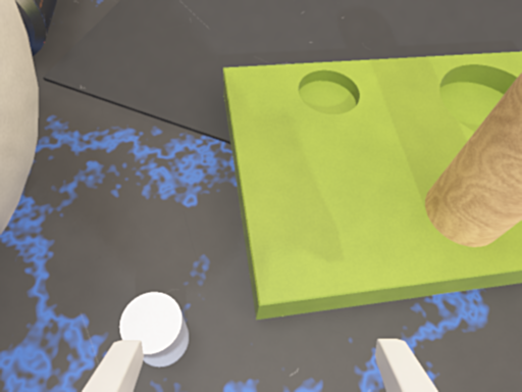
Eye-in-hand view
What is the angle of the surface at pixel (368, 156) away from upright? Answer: 90°
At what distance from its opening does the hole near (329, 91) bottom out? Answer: 7 mm
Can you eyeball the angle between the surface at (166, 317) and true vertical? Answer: 90°
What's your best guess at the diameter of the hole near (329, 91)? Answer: 28 mm
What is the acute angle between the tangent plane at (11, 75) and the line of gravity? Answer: 6°
